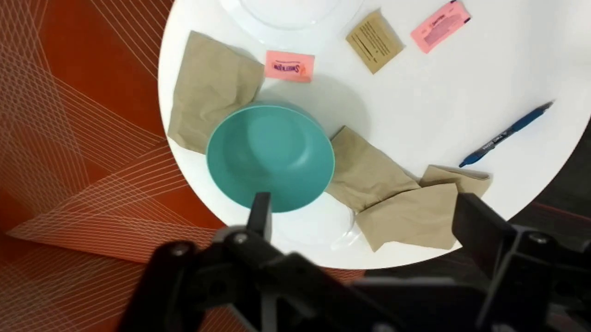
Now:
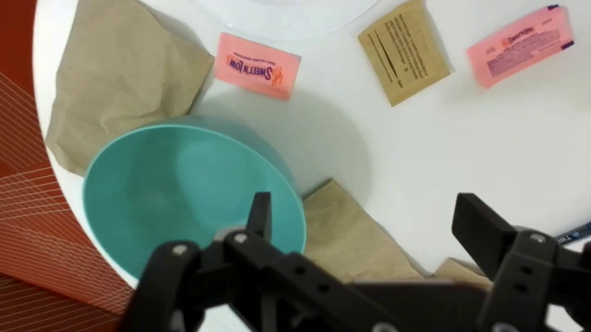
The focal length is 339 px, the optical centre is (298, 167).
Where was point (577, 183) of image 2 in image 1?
[497, 100]
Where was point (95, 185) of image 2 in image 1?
[213, 150]
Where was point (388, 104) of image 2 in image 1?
[371, 73]
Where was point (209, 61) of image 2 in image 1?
[262, 68]
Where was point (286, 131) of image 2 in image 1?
[311, 101]
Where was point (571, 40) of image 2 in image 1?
[469, 17]
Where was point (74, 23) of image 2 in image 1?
[183, 61]
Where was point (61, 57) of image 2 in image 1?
[176, 81]
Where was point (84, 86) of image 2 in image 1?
[190, 96]
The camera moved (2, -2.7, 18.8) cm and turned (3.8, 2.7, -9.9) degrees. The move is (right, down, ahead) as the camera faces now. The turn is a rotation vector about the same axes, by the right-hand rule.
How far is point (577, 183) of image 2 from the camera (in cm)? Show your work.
In image 1: (497, 100)
Lens distortion: small
With the camera's turn undone = (497, 100) rotated by (-3.8, -2.7, 9.9) degrees = (481, 157)
Shift in x = 481 - 577 = -96 px
Pixels from centre = 481 - 298 = 183 px
Depth = (focal length × move right - pixels from centre × move ahead) / shift = (339 × 2 - 183 × 18.8) / (-96) = (678 - 3440.4) / (-96) = -2762.4 / (-96) = 28.8 cm
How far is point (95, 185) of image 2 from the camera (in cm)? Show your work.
In image 1: (213, 150)
Lens distortion: small
With the camera's turn undone = (213, 150) rotated by (-3.8, -2.7, 9.9) degrees = (198, 156)
Shift in x = 198 - 95 = 103 px
Pixels from centre = 198 - 298 = -100 px
Depth = (focal length × move right - pixels from centre × move ahead) / shift = (339 × 2 - (-100) × 18.8) / 103 = (678 - (-1880)) / 103 = 2558 / 103 = 24.8 cm
